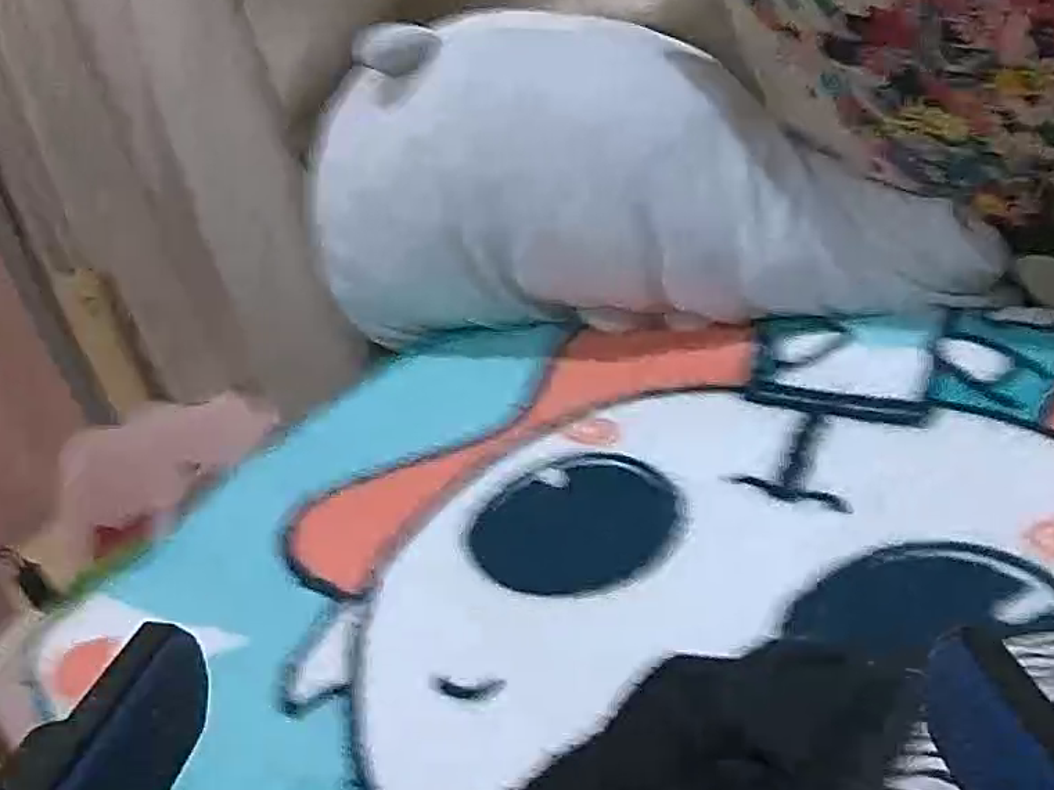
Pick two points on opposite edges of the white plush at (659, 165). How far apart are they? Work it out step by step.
Real size ≈ 16.2 cm
Endpoints: (652, 28), (669, 323)
Size in the image = √((669 − 652)² + (323 − 28)²) = 295 px
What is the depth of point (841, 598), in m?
0.266
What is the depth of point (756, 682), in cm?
18.9
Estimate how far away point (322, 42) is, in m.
0.625
